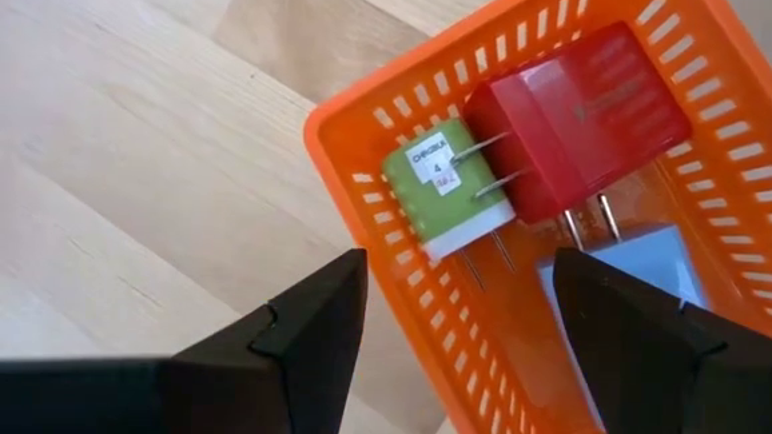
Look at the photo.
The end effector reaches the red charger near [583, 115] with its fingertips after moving 3.6 cm right, 3.2 cm up and 3.3 cm forward.
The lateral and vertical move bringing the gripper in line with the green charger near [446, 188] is 0.4 cm left and 0.9 cm up.
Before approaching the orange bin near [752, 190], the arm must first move 8.5 cm right and 1.2 cm up.
